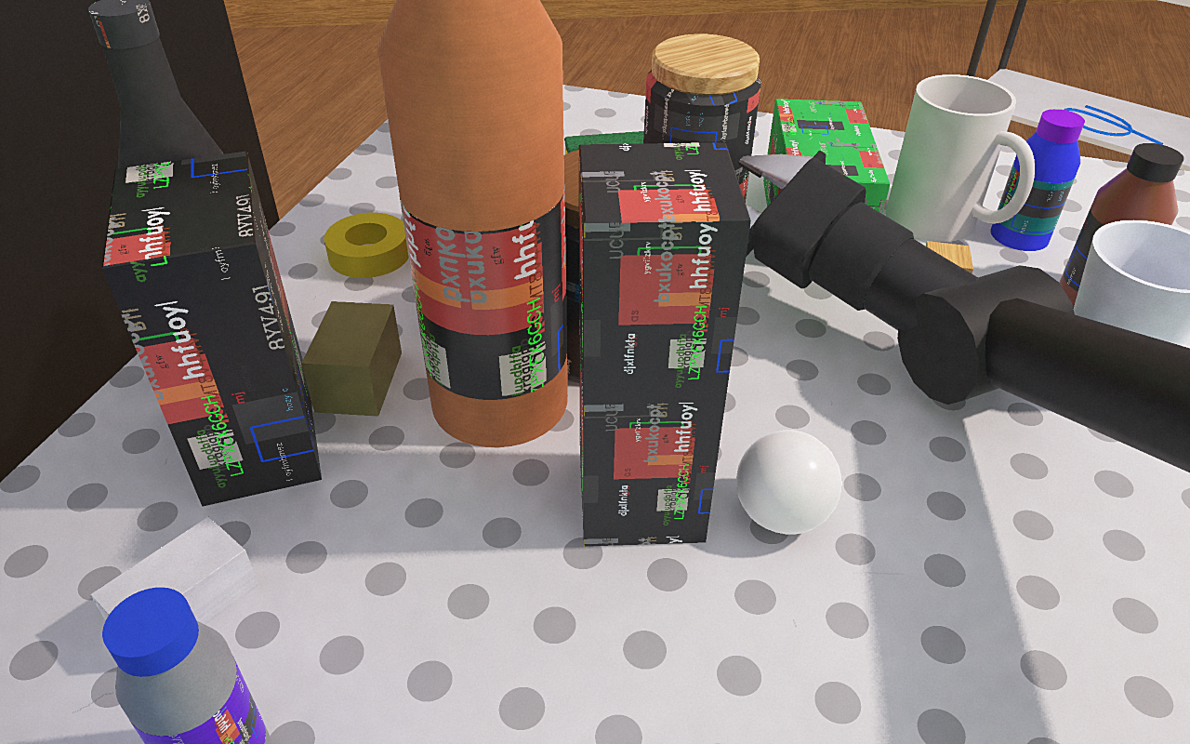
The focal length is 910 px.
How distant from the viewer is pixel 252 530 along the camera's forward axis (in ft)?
1.669

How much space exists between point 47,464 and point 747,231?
0.441m

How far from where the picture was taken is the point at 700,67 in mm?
625

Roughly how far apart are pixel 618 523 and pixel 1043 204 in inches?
17.45

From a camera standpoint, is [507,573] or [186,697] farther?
[507,573]

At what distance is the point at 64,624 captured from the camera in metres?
0.463

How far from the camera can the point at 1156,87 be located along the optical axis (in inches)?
116.65

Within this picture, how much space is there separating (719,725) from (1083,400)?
0.239m

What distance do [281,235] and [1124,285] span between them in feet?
1.968

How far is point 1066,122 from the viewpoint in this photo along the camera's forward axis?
2.198 feet

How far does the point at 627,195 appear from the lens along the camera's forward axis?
38.0cm

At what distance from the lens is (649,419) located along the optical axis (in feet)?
1.442

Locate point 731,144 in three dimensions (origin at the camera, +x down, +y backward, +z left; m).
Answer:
(-0.162, -0.650, -0.097)

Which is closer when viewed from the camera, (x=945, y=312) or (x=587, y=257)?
(x=587, y=257)

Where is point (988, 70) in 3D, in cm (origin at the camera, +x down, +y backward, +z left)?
(-101.2, -305.8, -132.1)

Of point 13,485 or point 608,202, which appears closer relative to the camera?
point 608,202

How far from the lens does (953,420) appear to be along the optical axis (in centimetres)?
57.9

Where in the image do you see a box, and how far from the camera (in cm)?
(212,323), 44.8 cm

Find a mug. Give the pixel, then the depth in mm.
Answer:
(956, 158), 688 mm
